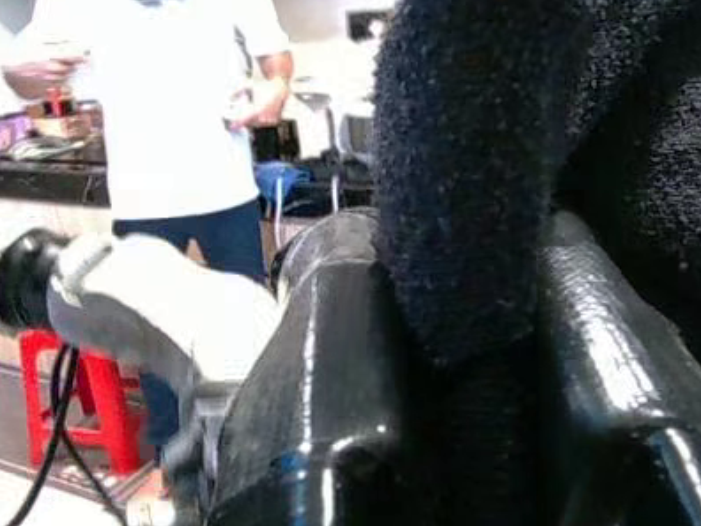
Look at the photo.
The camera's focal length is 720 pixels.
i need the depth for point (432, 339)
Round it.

~7 centimeters

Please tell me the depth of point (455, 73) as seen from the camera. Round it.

~6 centimeters

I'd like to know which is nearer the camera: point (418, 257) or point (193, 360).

point (418, 257)

